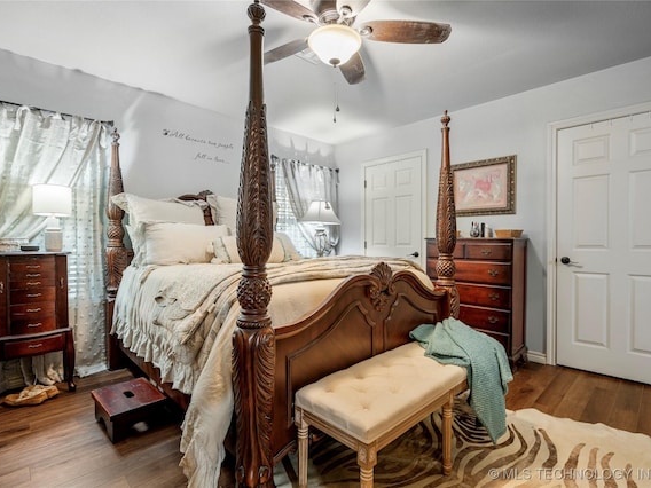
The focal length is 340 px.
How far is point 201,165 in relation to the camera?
3.66 metres

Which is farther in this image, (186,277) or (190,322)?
(186,277)

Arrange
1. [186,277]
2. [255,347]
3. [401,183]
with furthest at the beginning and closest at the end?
1. [401,183]
2. [186,277]
3. [255,347]

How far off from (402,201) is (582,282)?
204cm

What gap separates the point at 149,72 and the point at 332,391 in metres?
2.92

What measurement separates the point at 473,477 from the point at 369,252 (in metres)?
3.19

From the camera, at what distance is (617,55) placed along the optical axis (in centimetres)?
258

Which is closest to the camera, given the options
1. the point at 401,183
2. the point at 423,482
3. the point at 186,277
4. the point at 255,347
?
the point at 255,347

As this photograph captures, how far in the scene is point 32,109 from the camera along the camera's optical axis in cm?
263

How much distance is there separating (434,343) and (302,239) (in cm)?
292

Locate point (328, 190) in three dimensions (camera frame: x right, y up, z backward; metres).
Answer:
(0.04, 0.76, -4.88)

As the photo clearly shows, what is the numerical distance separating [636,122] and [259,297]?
327 centimetres

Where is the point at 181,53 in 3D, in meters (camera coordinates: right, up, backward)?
(-1.08, 1.43, -2.56)

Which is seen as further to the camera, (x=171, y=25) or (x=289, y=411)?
(x=171, y=25)

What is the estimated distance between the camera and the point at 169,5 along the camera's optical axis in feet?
6.67

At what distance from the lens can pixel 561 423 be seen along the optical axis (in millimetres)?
2057

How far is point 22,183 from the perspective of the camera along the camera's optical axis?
2.58 m

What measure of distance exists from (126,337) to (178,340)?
3.97ft

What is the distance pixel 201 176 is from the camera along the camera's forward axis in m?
3.66

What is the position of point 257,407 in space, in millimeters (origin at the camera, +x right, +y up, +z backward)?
(-267, -641, -1338)

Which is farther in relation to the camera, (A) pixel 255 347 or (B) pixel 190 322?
(B) pixel 190 322

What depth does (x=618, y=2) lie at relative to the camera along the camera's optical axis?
6.57 feet

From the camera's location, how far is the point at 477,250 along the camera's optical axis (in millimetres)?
3074
